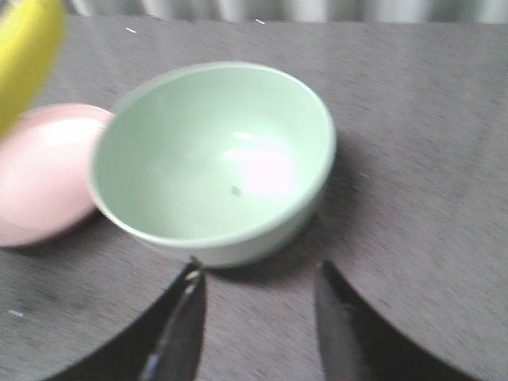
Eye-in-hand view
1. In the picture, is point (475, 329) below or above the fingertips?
below
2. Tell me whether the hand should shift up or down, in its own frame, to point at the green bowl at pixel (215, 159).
down
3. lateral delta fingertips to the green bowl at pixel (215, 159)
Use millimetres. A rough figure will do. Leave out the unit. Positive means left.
39
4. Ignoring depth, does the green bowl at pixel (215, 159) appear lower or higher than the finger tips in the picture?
higher
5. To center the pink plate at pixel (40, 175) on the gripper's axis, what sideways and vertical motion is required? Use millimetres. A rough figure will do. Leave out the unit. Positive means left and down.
241, 78
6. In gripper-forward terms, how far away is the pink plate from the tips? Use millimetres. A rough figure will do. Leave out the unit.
323
